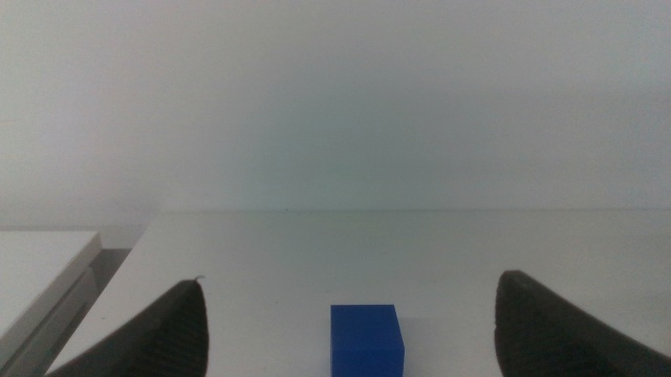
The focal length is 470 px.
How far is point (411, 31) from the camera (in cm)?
56.1
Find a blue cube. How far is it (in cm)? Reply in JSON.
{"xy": [367, 340], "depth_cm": 33.2}
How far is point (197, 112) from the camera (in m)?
0.596
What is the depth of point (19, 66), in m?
0.571
